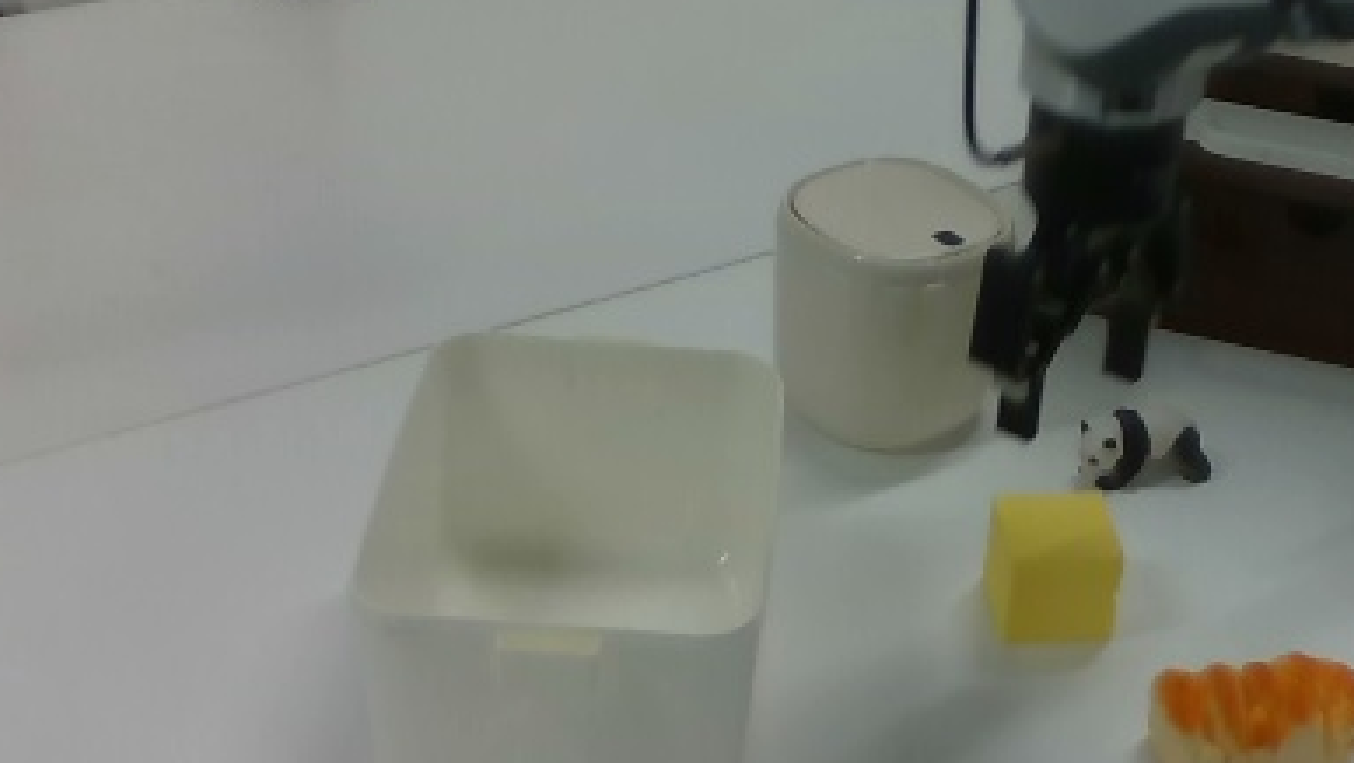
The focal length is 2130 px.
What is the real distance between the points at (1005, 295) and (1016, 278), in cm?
1.6
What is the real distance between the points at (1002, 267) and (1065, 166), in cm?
5.5
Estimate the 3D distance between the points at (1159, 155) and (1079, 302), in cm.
8.1
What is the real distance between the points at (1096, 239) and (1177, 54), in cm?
21.2
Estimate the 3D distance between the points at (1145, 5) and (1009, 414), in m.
0.290
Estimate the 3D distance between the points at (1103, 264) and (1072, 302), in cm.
2.4
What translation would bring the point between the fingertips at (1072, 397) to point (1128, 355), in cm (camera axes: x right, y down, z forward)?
3.1, -2.2, 2.3
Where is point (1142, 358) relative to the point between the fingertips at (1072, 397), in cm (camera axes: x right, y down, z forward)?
3.8, -2.0, 1.7
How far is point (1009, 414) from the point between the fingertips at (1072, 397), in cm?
5.4
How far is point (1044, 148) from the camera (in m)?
0.997
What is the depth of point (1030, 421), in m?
1.045
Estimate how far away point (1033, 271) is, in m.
0.989
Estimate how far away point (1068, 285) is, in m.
1.022
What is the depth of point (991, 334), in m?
1.018
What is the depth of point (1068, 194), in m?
0.996
